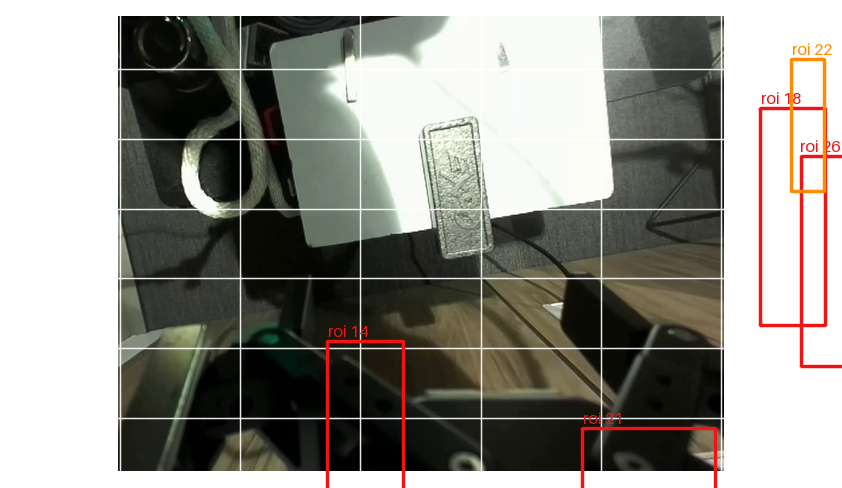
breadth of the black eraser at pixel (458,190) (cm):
5.4
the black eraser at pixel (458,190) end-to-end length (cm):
12.8
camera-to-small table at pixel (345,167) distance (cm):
45.0
